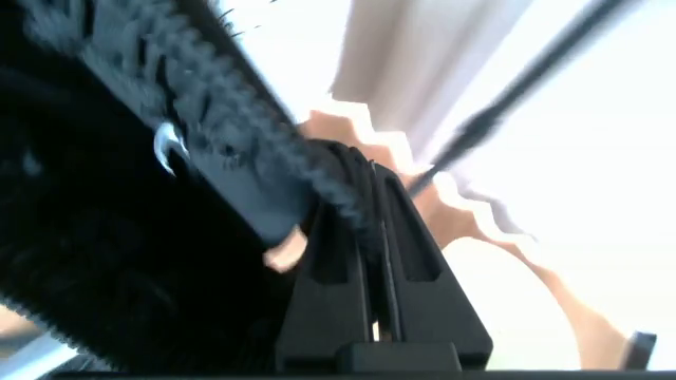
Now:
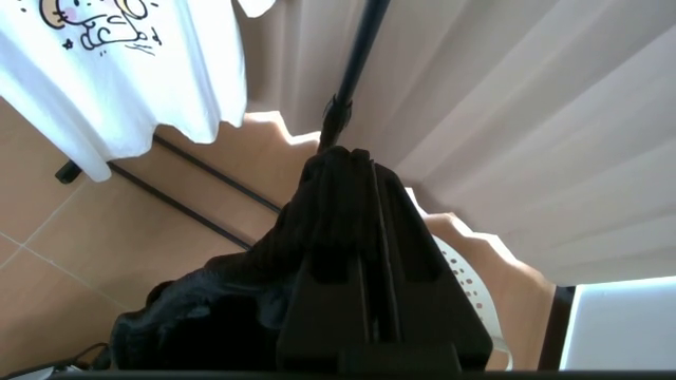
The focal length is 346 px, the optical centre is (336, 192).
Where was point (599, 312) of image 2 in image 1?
out of view
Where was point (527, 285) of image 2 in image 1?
[597, 322]
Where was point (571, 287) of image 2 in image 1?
[652, 334]
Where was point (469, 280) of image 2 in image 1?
[541, 308]
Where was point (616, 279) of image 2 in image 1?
out of view
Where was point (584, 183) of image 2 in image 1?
out of view
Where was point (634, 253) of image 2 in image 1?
out of view
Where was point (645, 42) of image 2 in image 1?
out of view
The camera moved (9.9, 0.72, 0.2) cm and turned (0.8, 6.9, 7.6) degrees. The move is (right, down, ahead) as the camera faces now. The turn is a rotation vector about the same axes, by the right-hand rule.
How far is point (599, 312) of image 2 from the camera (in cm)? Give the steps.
Match in image 1: out of view, so can't triangulate
Depth by eye ≈ 110.2 cm
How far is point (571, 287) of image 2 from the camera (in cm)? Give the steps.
Match in image 1: (652, 334)
Lens distortion: small
Corrected for the turn = (652, 334) rotated by (-0.8, -6.9, -7.6) degrees = (598, 289)
Parallax in x = 598 - 571 = 27 px
Pixels from centre = 598 - 336 = 262 px
Depth = (focal length · move right - pixels from centre · move ahead) / parallax = (346 · 9.9 - 262 · 0.2) / 27 = (3425.4 - 52.4) / 27 = 3373 / 27 = 124.9 cm
